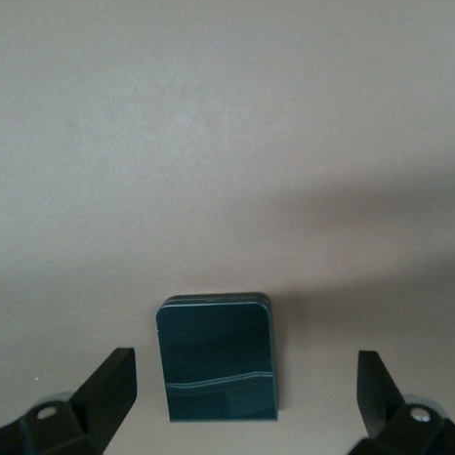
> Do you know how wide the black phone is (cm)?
roughly 7.2 centimeters
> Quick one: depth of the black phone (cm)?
23.7 centimeters, roughly.
